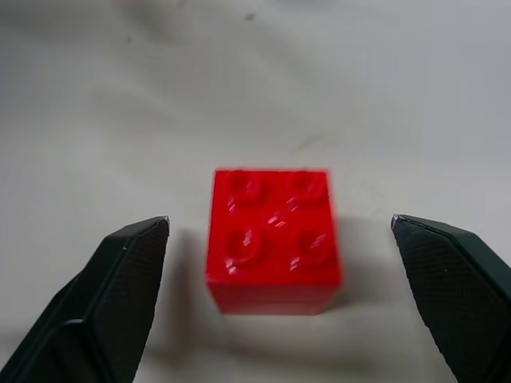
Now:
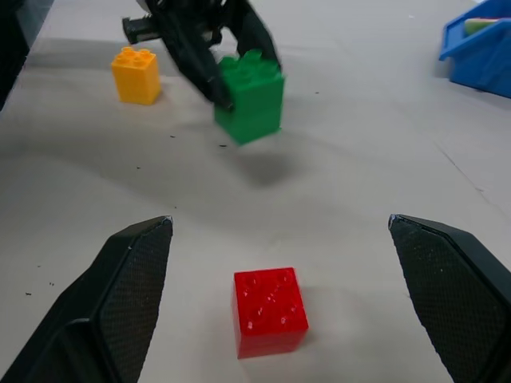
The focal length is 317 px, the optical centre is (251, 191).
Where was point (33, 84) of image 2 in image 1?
out of view
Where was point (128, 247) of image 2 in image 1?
on the gripper
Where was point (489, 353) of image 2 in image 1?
on the gripper
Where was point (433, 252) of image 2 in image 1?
on the gripper
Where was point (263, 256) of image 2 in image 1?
hidden
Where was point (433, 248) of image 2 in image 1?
on the gripper
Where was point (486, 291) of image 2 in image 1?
on the gripper
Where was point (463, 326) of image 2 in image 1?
on the gripper
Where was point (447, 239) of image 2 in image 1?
on the gripper
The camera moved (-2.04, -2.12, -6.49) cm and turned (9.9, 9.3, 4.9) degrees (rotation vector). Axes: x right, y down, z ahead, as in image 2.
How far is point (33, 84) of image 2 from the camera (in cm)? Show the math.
Same point in image 1: out of view, so can't triangulate
Estimated depth ~ 29.2 cm
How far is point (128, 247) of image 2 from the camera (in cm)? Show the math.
Same point in image 1: it moves with the camera, so can't triangulate
Estimated depth ~ 7.2 cm
